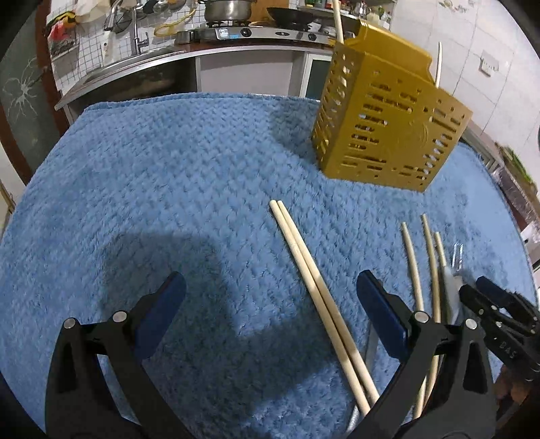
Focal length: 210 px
- Need depth of point (327, 80) from the camera. No need to be exact.
- approx. 18 cm
- distance camera point (406, 134)
No need to be exact.
- approx. 15 cm
- camera to point (315, 254) distance pls
No need to be exact.
- approx. 15 cm
- How much distance separates the camera from point (328, 105)? No need to be exact.
- approx. 18 cm
- distance camera point (276, 313)
No need to be exact.
- approx. 12 cm
- In this picture, how far from the camera is point (167, 141)? No need to be exact.
- approx. 21 cm
- Estimate the camera's range to point (248, 36). No need to be exact.
- approx. 69 cm
